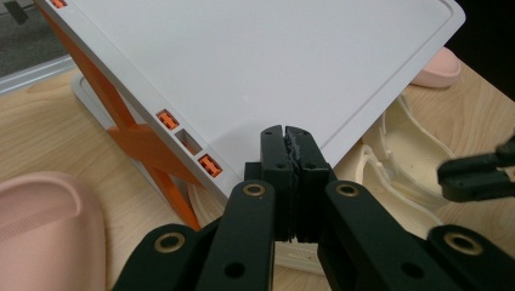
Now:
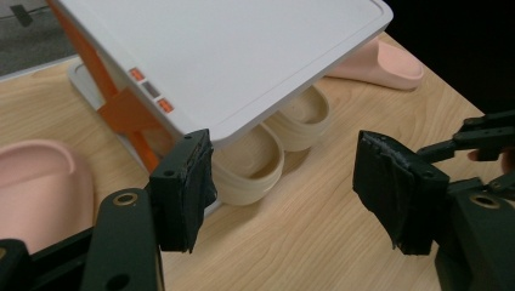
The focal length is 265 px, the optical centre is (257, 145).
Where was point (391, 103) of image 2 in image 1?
[426, 104]
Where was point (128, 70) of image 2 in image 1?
[155, 114]
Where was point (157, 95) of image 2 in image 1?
[197, 150]
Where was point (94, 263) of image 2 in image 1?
on the gripper
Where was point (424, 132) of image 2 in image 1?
[464, 136]
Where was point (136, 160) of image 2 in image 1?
[152, 187]
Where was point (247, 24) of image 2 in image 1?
[297, 35]
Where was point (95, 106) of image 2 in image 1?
[104, 124]
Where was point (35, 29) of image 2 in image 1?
[30, 26]
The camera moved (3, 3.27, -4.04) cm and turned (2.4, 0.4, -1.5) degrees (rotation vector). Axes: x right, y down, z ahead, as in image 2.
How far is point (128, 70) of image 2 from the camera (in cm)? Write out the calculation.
In image 1: (155, 114)
Lens distortion: small
Corrected for the turn = (155, 114) rotated by (-2.4, -0.4, 1.5) degrees = (154, 122)
Shift in y = 122 − 70 = 52 px
Pixels from centre = 122 − 145 = -23 px
Depth = (focal length × move down − pixels from centre × move ahead) / shift = (265 × 3.27 − (-23) × (-4.04)) / 52 = (866.55 − 92.92) / 52 = 773.63 / 52 = 14.9 cm
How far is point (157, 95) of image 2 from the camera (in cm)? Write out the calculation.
In image 1: (197, 150)
Lens distortion: small
Corrected for the turn = (197, 150) rotated by (-2.4, -0.4, 1.5) degrees = (195, 160)
Shift in y = 160 − 95 = 65 px
Pixels from centre = 160 − 145 = 15 px
Depth = (focal length × move down − pixels from centre × move ahead) / shift = (265 × 3.27 − 15 × (-4.04)) / 65 = (866.55 − (-60.6)) / 65 = 927.15 / 65 = 14.3 cm
